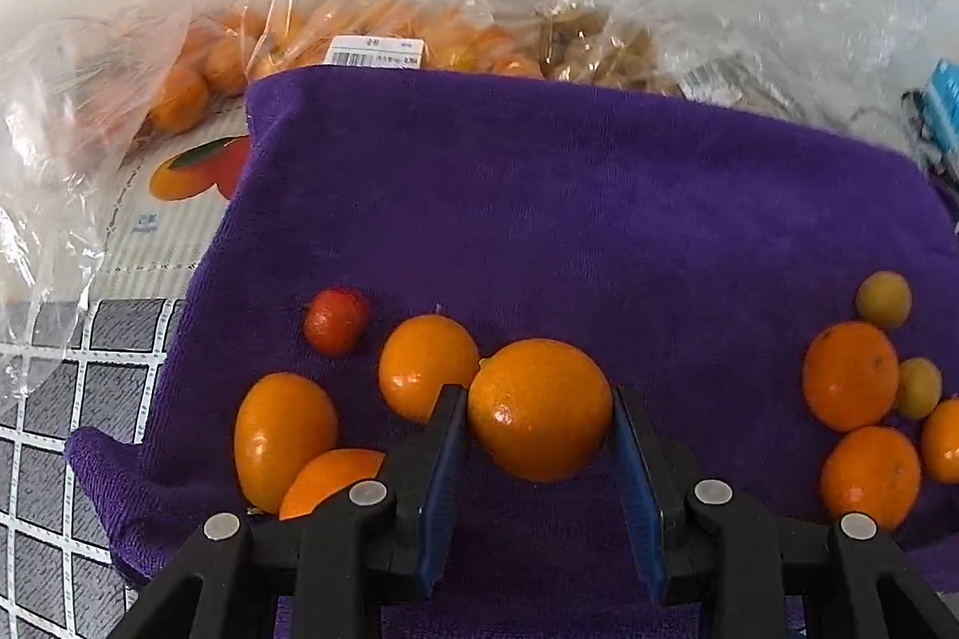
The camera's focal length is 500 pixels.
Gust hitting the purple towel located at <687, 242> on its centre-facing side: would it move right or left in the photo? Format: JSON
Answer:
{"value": "right"}
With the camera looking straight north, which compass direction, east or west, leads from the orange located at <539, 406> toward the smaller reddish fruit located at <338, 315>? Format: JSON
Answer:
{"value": "west"}
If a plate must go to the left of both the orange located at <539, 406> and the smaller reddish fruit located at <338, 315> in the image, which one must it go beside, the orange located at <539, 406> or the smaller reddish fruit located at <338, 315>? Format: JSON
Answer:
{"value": "the smaller reddish fruit"}
